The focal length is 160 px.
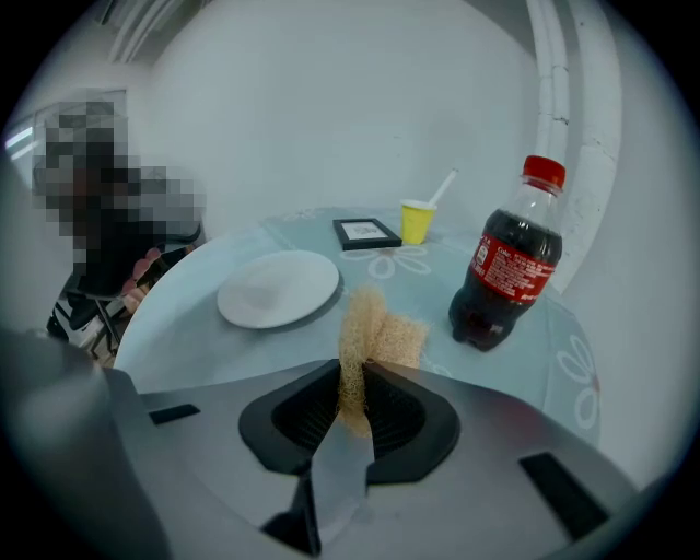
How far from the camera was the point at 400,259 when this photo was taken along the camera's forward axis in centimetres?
26.3

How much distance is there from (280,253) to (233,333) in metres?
0.149

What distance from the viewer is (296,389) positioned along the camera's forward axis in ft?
0.215

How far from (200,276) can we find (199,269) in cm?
3.0

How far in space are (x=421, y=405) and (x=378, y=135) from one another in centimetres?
82.9

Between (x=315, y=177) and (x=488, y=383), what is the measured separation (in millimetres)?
904

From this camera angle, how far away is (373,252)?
0.933ft

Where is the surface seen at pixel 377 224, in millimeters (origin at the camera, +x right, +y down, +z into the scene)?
(62, -129, 370)

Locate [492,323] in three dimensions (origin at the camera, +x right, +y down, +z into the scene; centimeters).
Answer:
(11.0, 3.4, 10.4)

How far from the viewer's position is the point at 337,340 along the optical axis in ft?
0.467

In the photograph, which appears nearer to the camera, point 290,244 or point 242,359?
point 242,359

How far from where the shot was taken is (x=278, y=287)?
0.196 m

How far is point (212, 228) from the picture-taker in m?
1.131

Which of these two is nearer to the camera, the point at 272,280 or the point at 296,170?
the point at 272,280

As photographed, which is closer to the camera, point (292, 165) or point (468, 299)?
point (468, 299)

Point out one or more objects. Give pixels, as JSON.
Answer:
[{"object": "cola bottle", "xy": [510, 273]}]

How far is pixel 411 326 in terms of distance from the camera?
4.96 inches

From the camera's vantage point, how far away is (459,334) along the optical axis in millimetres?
133
